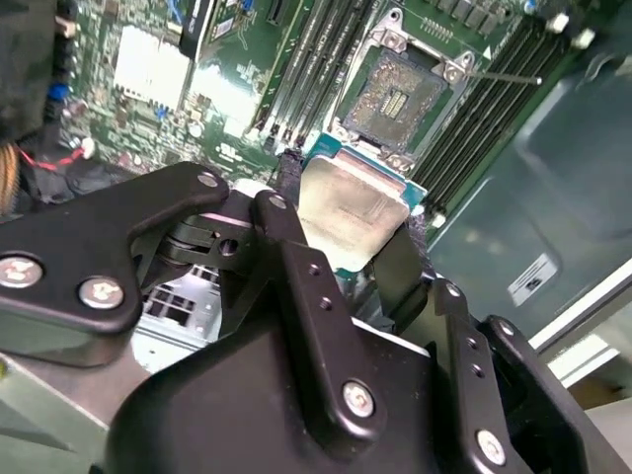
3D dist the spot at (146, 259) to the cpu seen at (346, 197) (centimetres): 7.4
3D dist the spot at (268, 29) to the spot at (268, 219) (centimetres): 20.0
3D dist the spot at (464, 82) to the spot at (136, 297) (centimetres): 26.3
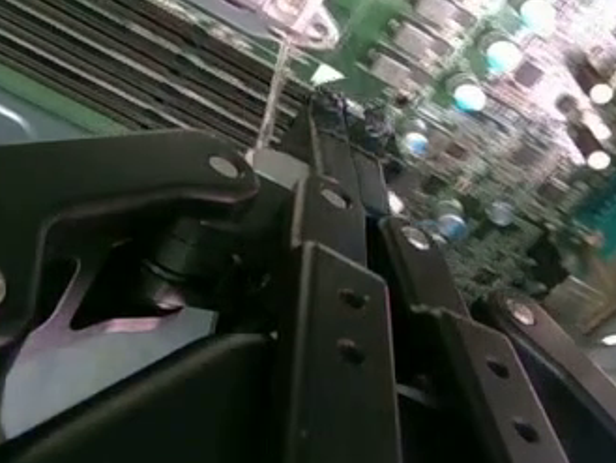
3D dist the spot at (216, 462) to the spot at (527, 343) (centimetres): 5.8
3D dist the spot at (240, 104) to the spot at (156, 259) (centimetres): 11.8
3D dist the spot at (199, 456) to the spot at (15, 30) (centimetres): 16.7
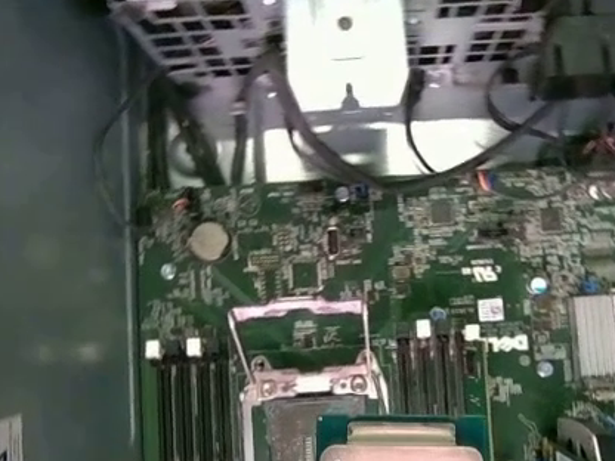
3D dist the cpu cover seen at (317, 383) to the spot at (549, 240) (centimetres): 14.3
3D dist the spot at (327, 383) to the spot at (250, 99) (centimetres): 16.4
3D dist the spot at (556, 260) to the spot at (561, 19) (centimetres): 12.2
